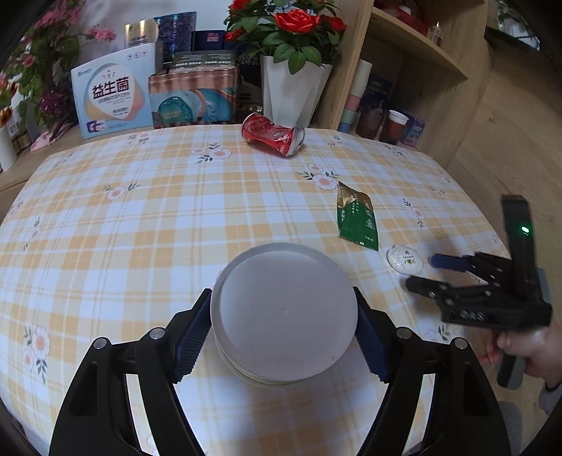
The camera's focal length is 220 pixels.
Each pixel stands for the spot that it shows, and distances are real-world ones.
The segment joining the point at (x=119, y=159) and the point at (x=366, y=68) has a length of 58.6 centimeters.
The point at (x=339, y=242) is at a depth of 24.5 centimeters.
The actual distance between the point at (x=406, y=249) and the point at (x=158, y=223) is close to 29.8 centimeters.
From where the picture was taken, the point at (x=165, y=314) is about 15.9 centimeters away.
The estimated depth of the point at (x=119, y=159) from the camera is 29.2 centimeters.
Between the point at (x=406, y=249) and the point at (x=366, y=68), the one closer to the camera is the point at (x=406, y=249).
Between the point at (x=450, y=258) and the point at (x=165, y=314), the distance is 32.3 centimeters.
